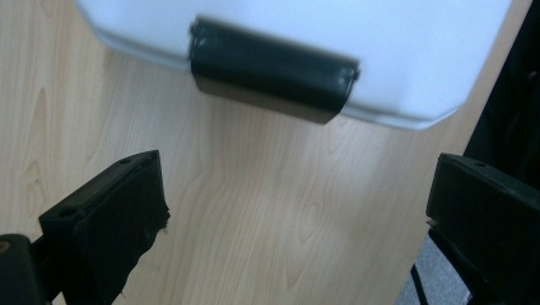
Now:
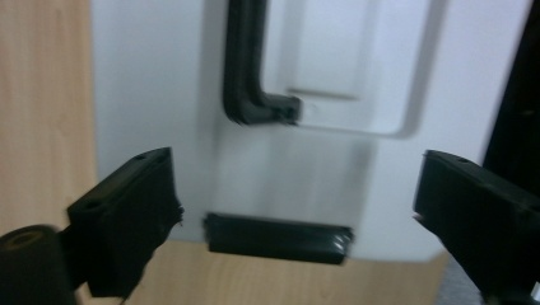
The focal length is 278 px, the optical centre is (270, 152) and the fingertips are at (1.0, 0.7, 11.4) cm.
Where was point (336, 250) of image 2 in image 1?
[338, 88]
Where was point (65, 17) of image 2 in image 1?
out of view
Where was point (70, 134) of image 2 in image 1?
[54, 15]
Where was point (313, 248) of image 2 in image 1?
[315, 81]
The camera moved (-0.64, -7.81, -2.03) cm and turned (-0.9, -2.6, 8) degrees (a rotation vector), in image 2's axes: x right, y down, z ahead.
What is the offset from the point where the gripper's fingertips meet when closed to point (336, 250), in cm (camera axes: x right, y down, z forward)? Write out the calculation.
Same point in image 1: (338, 88)
Lens distortion: small
With the camera's turn undone = (338, 88) rotated by (0.9, 2.6, -8) degrees = (342, 73)
Disparity in y = 73 - 250 = -177 px
Pixels from centre = 73 - 152 = -79 px
Depth = (focal length * move down - pixels from centre * move ahead) / disparity = (278 * (-7.81) - (-79) * (-2.03)) / (-177) = (-2171.18 - 160.37) / (-177) = -2331.55 / (-177) = 13.2 cm
Right of the camera = (x - centre x) * depth / focal length = (336 - 270) * 13.2 / 278 = 3.1 cm
Down from the camera = (y - centre y) * depth / focal length = (250 - 152) * 13.2 / 278 = 4.7 cm
Offset = (right, down, depth) - fingertips = (3.1, 4.7, 13.2) - (1.0, 0.7, 11.4) = (2.1, 4.0, 1.8) cm
Is that point where the fingertips would close? no
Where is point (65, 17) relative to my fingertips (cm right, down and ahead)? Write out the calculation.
Same point in image 1: out of view, so can't triangulate
Depth by eye ≈ 24.1 cm
Right of the camera ≈ -18.0 cm
Down from the camera ≈ -12.0 cm
Offset = (right, down, depth) - fingertips = (-18.0, -12.0, 24.1) - (1.0, 0.7, 11.4) = (-19.0, -12.7, 12.7) cm
Is that point where the fingertips would close? no
